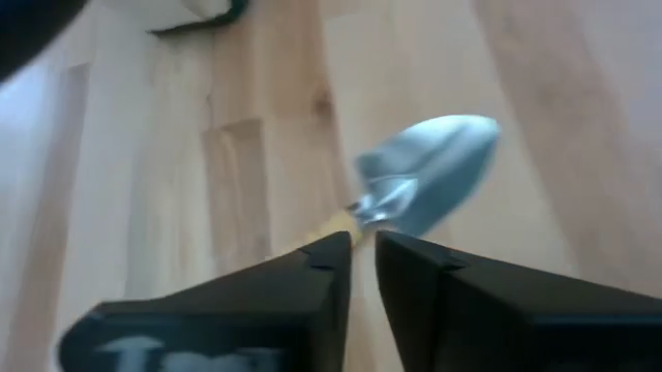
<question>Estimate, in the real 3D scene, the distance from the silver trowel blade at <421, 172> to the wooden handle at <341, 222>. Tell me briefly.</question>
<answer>The distance is about 4.6 cm.</answer>
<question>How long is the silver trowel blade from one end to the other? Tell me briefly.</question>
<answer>Around 7.9 cm, longest side.</answer>
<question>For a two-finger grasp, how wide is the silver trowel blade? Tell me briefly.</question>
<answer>4.7 cm or so.</answer>
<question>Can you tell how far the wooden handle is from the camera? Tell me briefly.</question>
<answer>About 16.6 cm.</answer>
